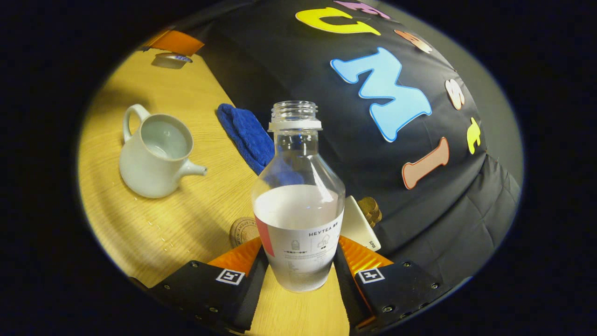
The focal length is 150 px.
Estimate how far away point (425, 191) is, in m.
0.455
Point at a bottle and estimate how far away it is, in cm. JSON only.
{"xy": [297, 195], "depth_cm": 7.8}
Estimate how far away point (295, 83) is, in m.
0.352
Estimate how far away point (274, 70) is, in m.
0.338
